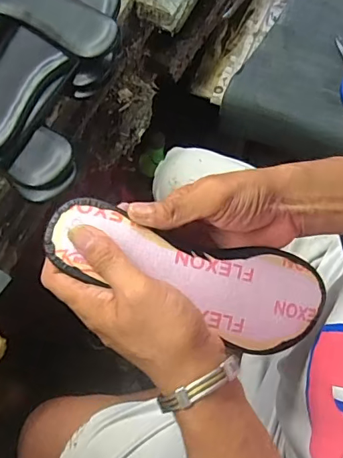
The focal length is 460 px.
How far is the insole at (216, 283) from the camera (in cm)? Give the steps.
Edge pixels: (43, 238), (319, 314)
Actual size ~ 23.0 cm
Apparent size = sqrt((319 - 43)**2 + (314 - 238)**2) = 286 px
Distance from the camera = focal length * actual size / apparent size = 460 * 23.0 / 286 = 37.0 cm
